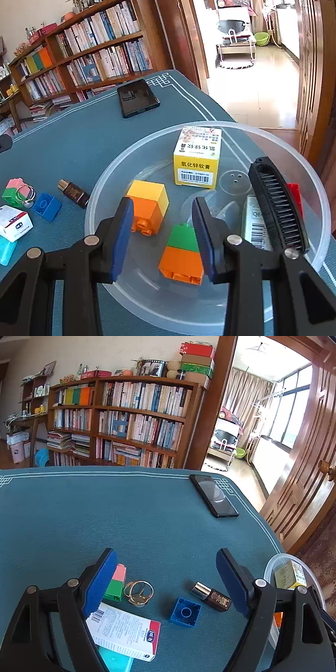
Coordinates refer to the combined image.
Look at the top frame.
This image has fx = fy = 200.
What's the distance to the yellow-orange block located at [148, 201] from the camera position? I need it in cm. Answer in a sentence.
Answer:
The yellow-orange block located at [148, 201] has a depth from the camera of 17.1 cm.
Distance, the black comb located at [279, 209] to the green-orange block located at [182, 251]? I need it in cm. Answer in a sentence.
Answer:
The vector from the black comb located at [279, 209] to the green-orange block located at [182, 251] has a length of 8.1 cm.
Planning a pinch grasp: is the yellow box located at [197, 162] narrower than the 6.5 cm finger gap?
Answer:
yes
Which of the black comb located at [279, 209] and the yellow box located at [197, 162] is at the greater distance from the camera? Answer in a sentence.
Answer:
Comparing the yellow box located at [197, 162] and the black comb located at [279, 209], the more distant object is the yellow box.
